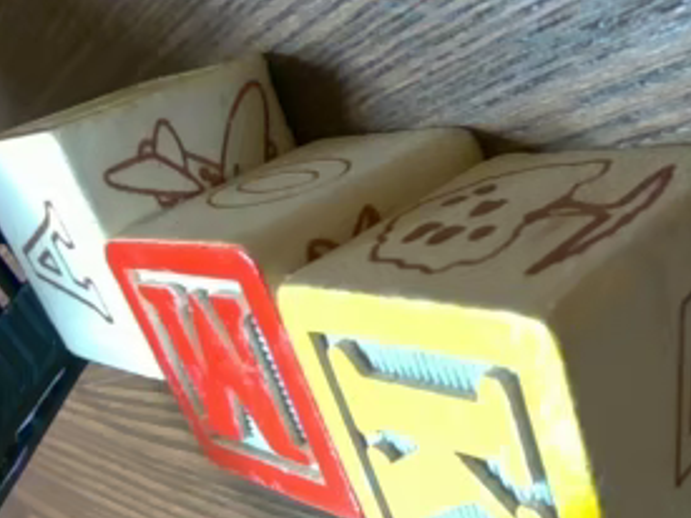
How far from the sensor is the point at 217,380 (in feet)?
0.282

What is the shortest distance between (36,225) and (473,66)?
5.6 centimetres

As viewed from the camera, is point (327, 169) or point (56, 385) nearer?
point (327, 169)

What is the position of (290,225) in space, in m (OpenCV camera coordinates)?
(-0.004, -0.003, 0.074)

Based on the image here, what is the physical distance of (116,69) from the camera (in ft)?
0.447

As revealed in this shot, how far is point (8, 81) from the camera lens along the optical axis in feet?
0.558

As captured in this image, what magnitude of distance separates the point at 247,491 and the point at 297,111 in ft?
0.351

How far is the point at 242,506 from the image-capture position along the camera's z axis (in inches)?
7.60

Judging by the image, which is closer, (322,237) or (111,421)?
(322,237)

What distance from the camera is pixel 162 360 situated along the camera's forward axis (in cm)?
9.5

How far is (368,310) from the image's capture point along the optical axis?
2.32 inches

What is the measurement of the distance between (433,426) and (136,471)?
202 mm

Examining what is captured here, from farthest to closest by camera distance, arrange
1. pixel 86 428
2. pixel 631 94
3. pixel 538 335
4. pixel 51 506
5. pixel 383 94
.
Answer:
1. pixel 51 506
2. pixel 86 428
3. pixel 383 94
4. pixel 631 94
5. pixel 538 335

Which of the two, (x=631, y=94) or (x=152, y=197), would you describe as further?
(x=152, y=197)

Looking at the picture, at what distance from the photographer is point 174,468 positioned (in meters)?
0.217

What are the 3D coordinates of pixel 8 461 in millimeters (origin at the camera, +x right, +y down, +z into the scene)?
(-52, 32, 138)

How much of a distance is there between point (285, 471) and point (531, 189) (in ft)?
0.127

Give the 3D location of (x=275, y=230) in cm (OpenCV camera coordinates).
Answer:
(-0.6, -0.2, 7.3)

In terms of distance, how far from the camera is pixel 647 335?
53mm

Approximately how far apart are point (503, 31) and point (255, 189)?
30 millimetres

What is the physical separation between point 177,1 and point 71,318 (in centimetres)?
4.4

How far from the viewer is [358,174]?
0.080 meters

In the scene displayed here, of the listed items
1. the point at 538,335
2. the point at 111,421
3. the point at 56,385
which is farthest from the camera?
the point at 111,421
